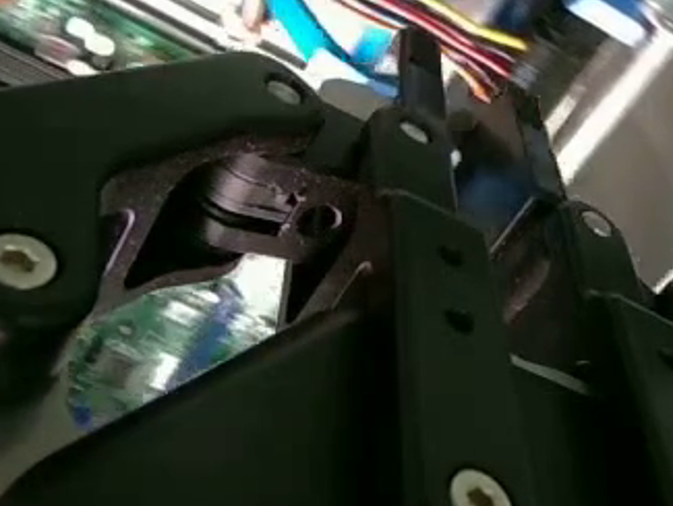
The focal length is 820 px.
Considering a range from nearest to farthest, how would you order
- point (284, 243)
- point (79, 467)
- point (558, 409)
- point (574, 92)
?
point (79, 467), point (558, 409), point (284, 243), point (574, 92)

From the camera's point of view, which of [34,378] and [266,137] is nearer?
[34,378]

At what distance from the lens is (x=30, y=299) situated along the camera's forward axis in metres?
0.068

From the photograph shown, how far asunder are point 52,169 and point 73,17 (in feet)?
0.915

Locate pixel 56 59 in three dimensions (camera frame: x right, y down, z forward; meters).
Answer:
(-0.114, -0.080, 0.338)

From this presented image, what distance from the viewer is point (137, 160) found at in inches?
3.41

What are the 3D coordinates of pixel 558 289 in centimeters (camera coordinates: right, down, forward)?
(3.1, 0.5, 11.2)

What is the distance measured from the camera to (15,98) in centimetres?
8.6

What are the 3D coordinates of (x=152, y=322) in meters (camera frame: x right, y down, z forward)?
(-0.093, 0.034, 0.432)

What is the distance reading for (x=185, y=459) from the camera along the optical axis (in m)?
0.068

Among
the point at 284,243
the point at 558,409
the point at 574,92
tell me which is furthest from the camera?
the point at 574,92

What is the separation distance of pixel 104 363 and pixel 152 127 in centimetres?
37.7

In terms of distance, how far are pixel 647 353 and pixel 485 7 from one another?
0.388ft

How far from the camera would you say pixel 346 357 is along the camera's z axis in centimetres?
8.4

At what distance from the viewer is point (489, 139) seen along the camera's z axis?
0.144 meters

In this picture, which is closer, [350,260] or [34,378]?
[34,378]

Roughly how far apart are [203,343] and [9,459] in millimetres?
371

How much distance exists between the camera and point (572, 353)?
0.333 feet

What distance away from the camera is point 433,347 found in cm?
7.8

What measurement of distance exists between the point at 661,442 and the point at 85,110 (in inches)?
2.68

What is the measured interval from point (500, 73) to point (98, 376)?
0.331 metres

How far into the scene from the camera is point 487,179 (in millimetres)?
138

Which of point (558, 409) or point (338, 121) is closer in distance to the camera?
point (558, 409)
